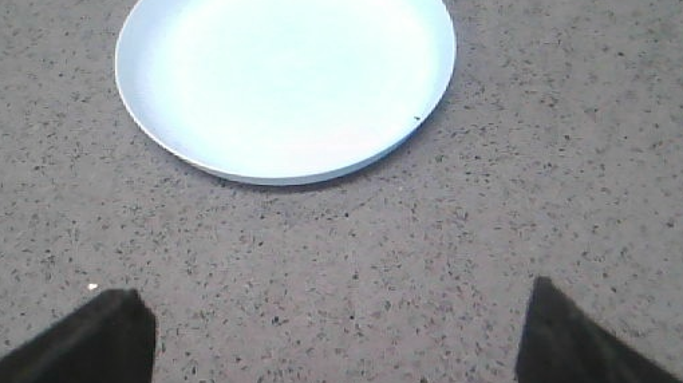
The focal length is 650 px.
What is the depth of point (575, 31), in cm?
38.4
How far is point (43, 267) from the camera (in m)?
0.31
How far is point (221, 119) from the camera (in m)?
0.35
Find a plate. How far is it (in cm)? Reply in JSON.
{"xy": [281, 59], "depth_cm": 37.8}
